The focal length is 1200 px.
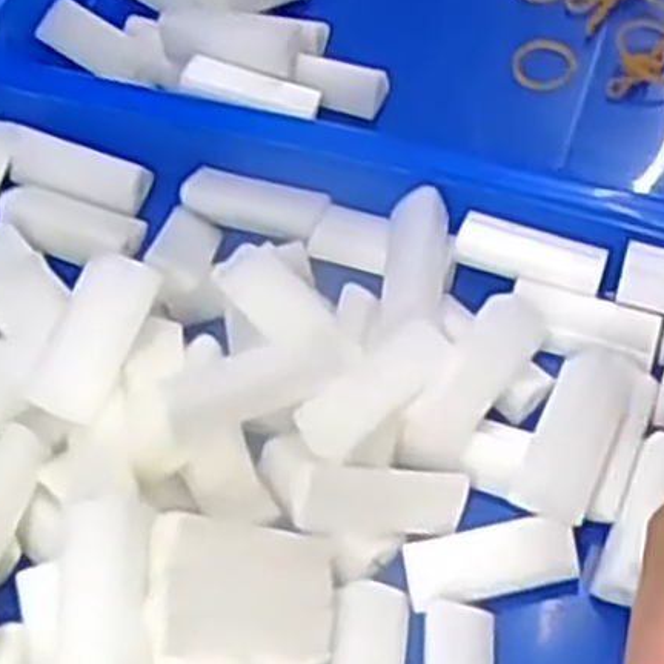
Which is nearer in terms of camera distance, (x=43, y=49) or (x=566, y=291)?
(x=566, y=291)

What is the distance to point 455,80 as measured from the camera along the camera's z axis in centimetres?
42.1

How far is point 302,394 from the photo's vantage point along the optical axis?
331 mm

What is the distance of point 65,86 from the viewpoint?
0.409 metres

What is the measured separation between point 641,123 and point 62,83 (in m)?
0.199

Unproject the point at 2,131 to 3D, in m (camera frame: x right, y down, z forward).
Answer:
(-0.109, -0.068, 0.412)

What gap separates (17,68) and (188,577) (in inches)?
7.68

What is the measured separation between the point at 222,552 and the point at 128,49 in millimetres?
192

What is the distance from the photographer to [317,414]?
33.0cm

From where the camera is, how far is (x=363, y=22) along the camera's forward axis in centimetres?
43.5

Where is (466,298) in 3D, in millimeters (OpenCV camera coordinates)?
(42, -10, 375)

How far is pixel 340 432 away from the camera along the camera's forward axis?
332 millimetres

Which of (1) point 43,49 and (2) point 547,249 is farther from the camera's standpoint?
(1) point 43,49

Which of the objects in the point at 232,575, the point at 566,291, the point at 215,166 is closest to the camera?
the point at 232,575

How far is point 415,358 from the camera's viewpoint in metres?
0.338

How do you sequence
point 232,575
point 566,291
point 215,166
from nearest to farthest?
point 232,575, point 566,291, point 215,166

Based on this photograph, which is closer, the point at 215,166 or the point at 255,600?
the point at 255,600

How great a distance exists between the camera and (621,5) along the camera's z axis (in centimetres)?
42.7

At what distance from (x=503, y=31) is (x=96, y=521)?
0.226 m

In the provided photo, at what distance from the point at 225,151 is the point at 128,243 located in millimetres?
43

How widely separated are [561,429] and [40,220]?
18.0 centimetres

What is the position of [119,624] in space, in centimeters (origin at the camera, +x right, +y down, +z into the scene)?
(-5.0, 7.0, 31.2)

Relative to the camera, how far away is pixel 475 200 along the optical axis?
372mm
